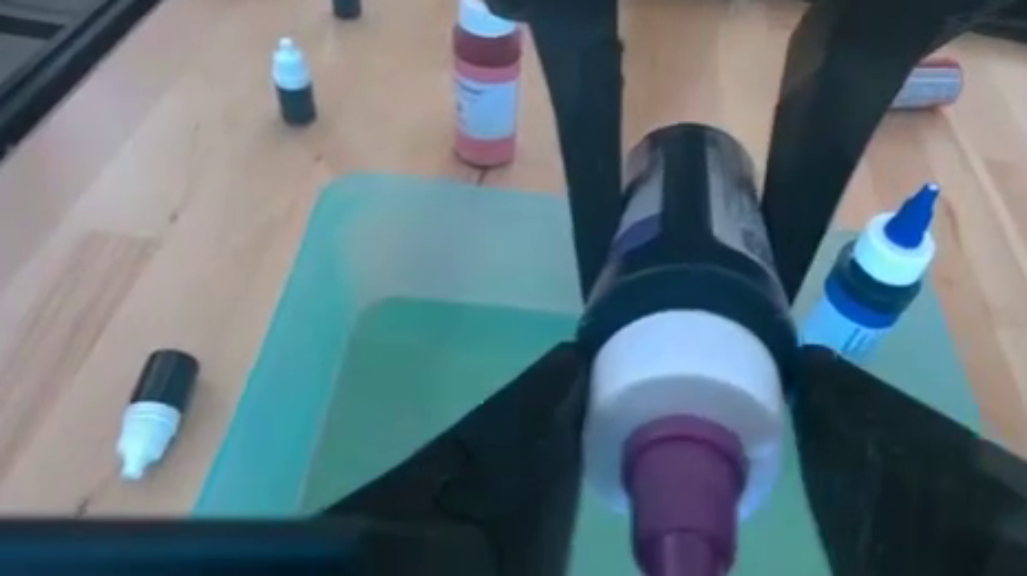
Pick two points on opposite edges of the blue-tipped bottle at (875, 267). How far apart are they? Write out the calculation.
Actual size ≈ 3.3 cm
Edges: (841, 250), (918, 289)
Apparent size = √((918 − 841)² + (289 − 250)²) = 86 px
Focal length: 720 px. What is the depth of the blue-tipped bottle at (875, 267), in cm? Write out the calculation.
Distance = focal length × actual size / apparent size = 720 × 3.3 / 86 = 27.6 cm
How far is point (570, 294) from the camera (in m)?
0.352
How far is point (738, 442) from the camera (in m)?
0.086
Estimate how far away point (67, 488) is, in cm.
25.4
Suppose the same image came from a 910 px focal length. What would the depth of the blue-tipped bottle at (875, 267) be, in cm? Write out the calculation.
Distance = focal length × actual size / apparent size = 910 × 3.3 / 86 = 34.9 cm
